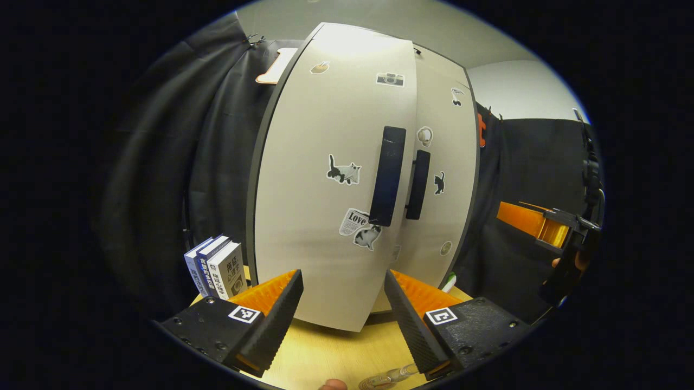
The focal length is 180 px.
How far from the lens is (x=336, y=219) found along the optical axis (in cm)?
26.3

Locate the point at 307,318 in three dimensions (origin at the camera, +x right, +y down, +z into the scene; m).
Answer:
(-0.090, 0.316, 0.302)

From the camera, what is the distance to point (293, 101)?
0.250 m

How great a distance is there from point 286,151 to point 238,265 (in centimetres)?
44.6

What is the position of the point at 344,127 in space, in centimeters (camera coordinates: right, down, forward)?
(-0.3, -12.4, 24.6)

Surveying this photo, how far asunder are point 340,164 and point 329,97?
13.6 cm

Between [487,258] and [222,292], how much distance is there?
1.267 m

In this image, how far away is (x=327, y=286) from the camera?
0.920 ft

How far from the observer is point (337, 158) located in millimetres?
253

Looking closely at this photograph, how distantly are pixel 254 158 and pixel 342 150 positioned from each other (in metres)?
0.155

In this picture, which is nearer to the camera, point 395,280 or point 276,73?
point 395,280

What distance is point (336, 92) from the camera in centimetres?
24.0

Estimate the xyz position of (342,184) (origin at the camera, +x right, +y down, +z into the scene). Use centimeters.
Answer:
(-0.5, -2.3, 25.7)

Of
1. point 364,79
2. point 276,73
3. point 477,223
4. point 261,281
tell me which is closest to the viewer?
point 364,79

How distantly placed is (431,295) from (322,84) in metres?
0.350

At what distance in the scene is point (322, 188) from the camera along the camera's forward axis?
0.261 meters

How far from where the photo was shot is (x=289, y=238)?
0.903 feet

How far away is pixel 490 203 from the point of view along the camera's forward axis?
2.515 feet

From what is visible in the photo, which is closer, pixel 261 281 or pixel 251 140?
pixel 261 281

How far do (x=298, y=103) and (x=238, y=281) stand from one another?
582 millimetres

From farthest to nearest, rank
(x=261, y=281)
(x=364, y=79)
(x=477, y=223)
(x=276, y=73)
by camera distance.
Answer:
1. (x=477, y=223)
2. (x=276, y=73)
3. (x=261, y=281)
4. (x=364, y=79)

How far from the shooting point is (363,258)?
0.265 metres

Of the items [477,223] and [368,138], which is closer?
[368,138]
